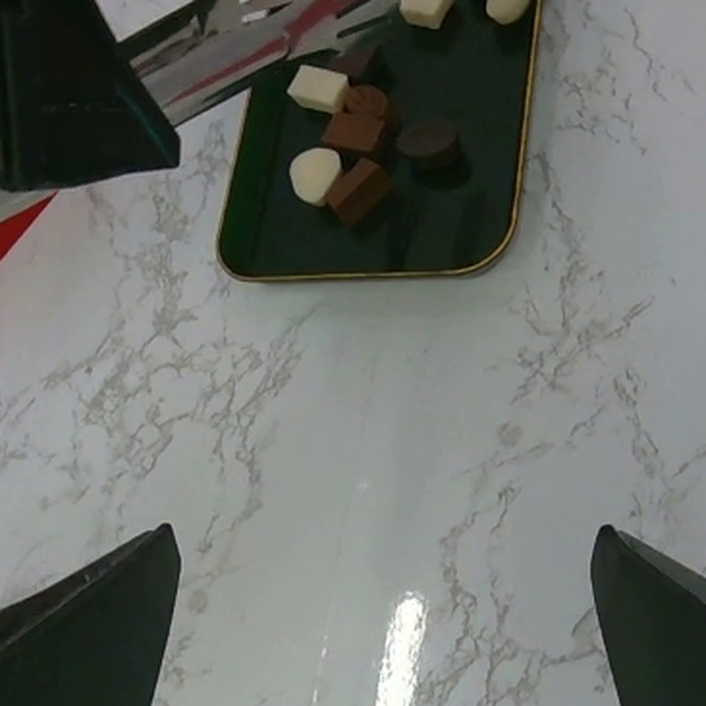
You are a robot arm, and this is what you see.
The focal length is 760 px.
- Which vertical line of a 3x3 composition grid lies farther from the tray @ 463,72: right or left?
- left
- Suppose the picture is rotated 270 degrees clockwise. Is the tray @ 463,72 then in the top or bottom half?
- top
